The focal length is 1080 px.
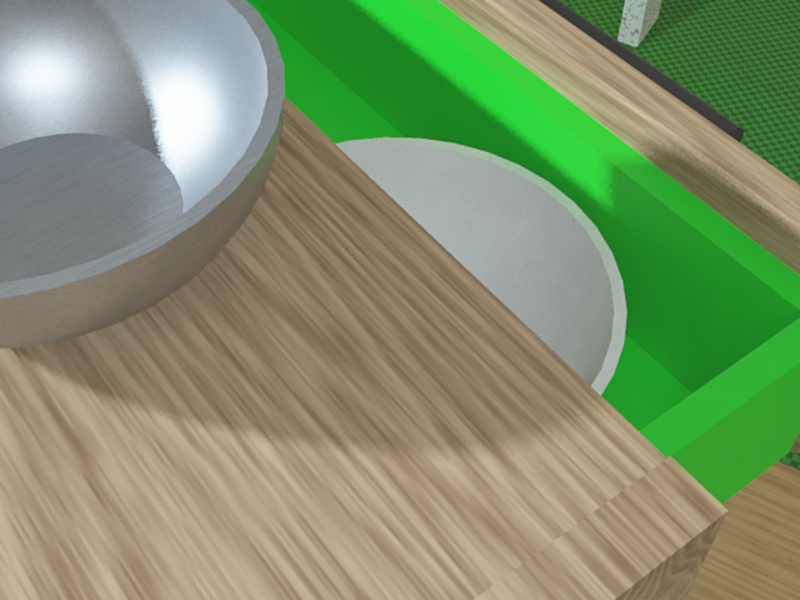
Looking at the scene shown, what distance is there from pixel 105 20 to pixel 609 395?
155 millimetres

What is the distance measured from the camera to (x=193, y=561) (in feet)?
0.556

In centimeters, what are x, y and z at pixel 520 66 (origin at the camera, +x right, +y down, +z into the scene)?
(3.3, -6.3, 29.2)

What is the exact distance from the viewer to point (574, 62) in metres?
0.276

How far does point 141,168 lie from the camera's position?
221 mm

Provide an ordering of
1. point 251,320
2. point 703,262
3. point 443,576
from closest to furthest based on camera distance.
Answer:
point 443,576 → point 251,320 → point 703,262

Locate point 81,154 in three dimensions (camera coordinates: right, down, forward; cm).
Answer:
(-6.6, -3.0, 22.4)

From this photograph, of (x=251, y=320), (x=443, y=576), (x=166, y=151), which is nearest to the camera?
(x=443, y=576)

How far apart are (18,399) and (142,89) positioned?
7.3 cm

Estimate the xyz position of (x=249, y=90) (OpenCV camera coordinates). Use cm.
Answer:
(-2.9, -4.0, 20.8)

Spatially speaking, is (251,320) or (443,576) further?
(251,320)

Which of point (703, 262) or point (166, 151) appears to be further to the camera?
point (703, 262)

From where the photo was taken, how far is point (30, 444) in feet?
0.601

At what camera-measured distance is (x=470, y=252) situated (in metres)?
0.302

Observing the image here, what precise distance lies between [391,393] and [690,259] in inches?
4.07

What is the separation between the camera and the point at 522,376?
0.633 ft

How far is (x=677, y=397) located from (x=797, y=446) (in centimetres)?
3.2

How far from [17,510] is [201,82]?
9.3cm

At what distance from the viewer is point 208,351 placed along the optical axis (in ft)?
0.644

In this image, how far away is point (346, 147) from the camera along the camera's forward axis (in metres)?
0.297

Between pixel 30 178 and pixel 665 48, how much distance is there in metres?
1.925

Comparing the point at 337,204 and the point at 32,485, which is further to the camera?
the point at 337,204

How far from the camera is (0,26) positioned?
0.734 ft
